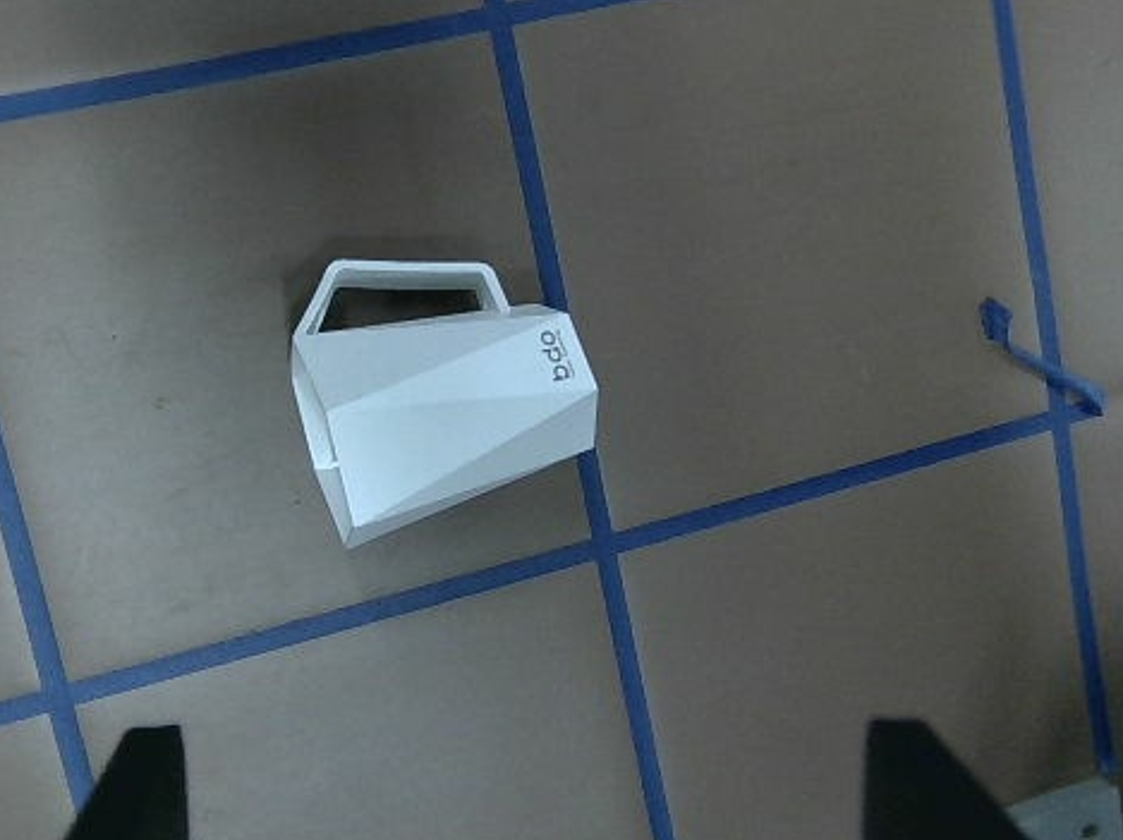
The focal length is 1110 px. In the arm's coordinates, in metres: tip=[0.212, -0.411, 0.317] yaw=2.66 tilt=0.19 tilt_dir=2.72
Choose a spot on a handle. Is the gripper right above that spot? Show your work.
Handle: pixel (350, 274)
Where the gripper would land: (355, 439)
Error right in the image: about 0.005 m
Error up in the image: about 0.057 m
Image right, in the arm's axes = (cos(yaw), sin(yaw)) = (cos(2.66), sin(2.66)) = (-0.886, 0.463)
Image up, in the arm's axes = (-sin(yaw), cos(yaw)) = (-0.463, -0.886)
Move = error right * image right + error up * image up = 0.005 * (-0.886, 0.463) + 0.057 * (-0.463, -0.886) = (-0.031, -0.048) m
Goal = tip + move = (0.212, -0.411) + (-0.031, -0.048) = (0.181, -0.459) m
Distance to move = sqrt((-0.031)^2 + (-0.048)^2) = 0.057 m
Lined up (within 0.02 m)? 0.057 >= 0.02, so no
